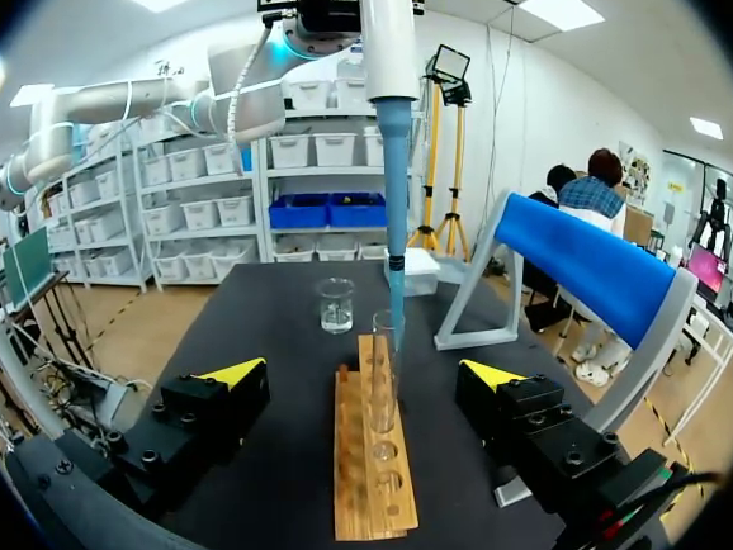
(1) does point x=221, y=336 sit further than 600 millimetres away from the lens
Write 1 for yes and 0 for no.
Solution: 0
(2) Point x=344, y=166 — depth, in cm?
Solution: 175.2 centimetres
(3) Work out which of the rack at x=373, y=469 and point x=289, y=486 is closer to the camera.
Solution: the rack at x=373, y=469
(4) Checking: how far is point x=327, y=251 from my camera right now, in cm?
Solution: 203.7 centimetres
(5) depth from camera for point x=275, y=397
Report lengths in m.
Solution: 0.333 metres
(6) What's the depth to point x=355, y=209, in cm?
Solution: 178.0 centimetres
